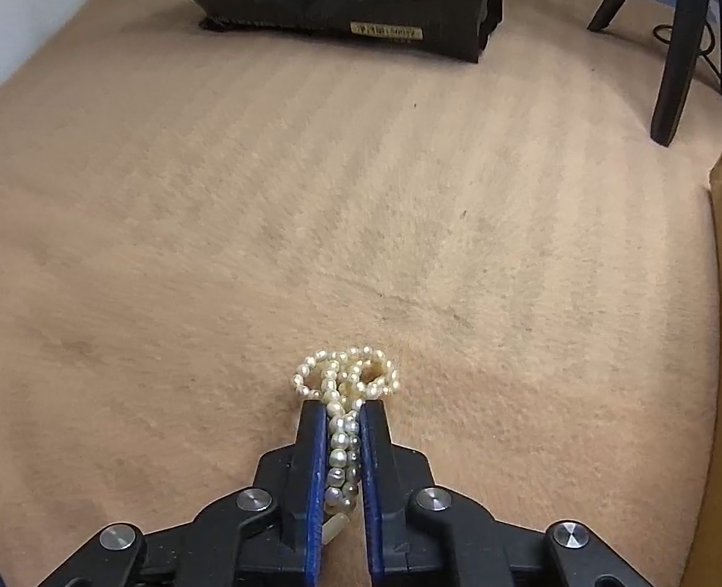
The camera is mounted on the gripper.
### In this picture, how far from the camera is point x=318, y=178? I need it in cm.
19.7 centimeters

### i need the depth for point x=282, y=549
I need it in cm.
6.9 centimeters

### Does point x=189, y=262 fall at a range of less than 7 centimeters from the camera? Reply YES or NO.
NO

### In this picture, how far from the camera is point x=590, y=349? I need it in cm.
14.4 centimeters

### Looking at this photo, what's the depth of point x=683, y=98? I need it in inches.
7.4 inches

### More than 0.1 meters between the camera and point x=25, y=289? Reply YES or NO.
YES

